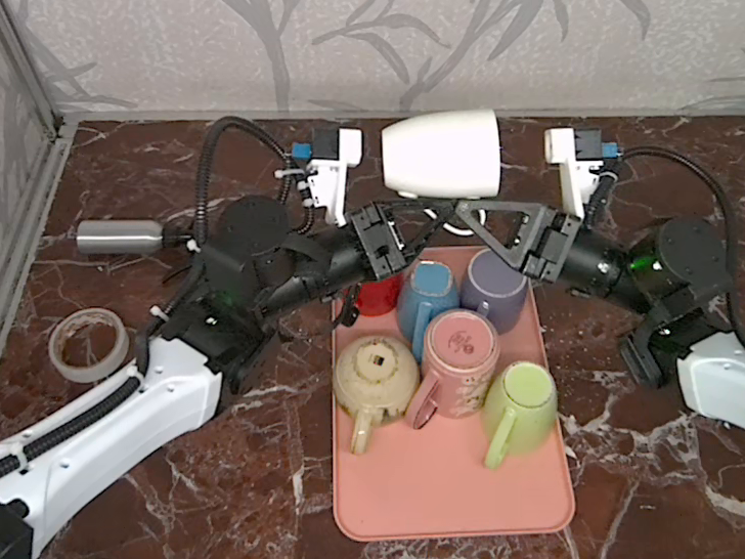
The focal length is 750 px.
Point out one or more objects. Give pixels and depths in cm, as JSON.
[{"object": "pink mug", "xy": [461, 341], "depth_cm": 85.6}, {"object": "pink plastic tray", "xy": [524, 343], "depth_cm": 98.2}]
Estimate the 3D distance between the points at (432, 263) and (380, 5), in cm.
42.0
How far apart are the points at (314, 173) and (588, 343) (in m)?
0.49
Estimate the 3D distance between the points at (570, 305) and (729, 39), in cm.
51.1
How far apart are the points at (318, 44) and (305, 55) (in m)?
0.03
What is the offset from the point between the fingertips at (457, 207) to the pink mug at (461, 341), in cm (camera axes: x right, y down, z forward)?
2.0, 15.7, 15.0
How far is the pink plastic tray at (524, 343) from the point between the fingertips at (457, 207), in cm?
35.3
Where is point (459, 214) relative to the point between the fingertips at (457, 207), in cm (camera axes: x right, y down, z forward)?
0.1, 0.6, -0.9
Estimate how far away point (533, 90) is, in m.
1.26
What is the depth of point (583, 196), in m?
0.68
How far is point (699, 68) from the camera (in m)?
1.22
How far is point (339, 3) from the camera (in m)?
1.12
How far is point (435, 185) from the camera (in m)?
0.69
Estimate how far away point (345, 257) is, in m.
0.66
